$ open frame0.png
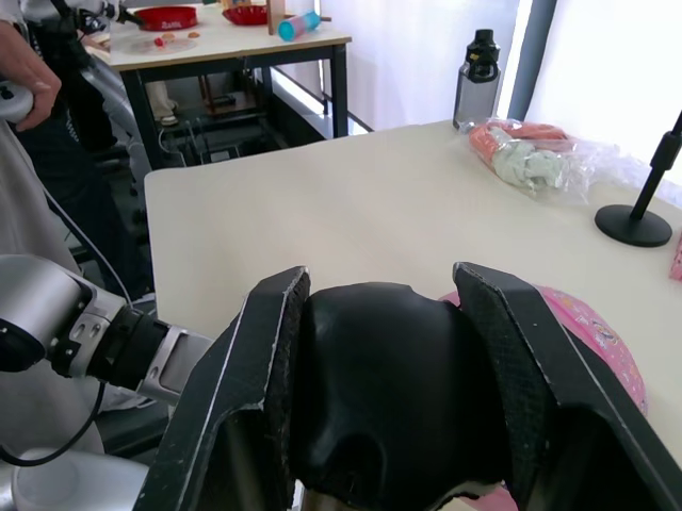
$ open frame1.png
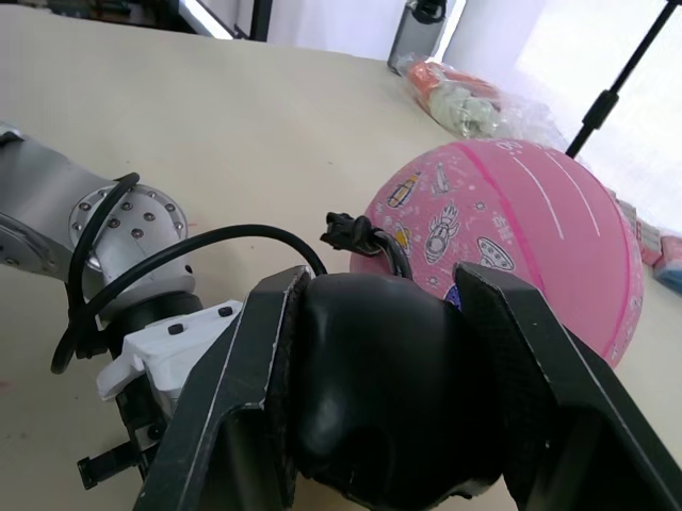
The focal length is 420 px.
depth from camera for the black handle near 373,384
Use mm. about 68 mm
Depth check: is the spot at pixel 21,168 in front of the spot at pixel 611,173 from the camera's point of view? yep
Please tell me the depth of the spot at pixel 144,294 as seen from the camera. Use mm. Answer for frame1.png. about 198 mm
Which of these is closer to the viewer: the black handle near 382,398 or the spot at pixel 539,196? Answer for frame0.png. the black handle near 382,398
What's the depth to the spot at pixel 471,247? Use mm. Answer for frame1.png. about 213 mm
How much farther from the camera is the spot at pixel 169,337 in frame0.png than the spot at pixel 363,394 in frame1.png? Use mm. 269 mm
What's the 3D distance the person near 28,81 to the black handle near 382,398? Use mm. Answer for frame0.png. about 729 mm
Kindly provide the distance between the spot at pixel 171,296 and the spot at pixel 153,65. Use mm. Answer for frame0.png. about 1091 mm
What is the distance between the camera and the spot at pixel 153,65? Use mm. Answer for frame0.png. about 1326 mm
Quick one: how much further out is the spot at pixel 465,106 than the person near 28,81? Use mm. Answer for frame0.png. about 348 mm
